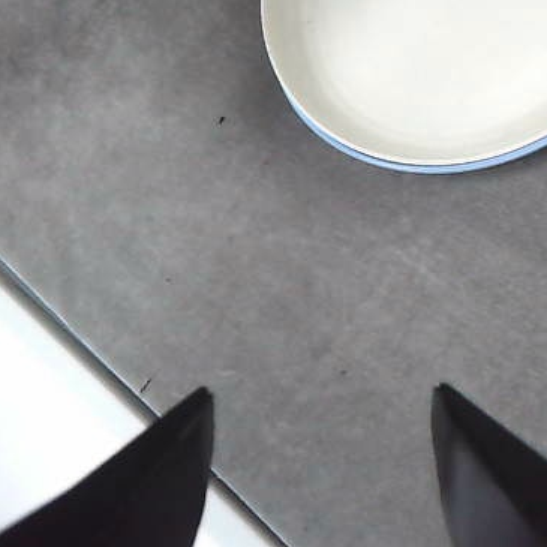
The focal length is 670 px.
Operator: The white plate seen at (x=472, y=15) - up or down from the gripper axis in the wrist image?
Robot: up
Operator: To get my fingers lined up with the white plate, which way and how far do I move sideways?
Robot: right 3.1 inches
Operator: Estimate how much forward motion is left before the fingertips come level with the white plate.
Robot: about 10.4 inches
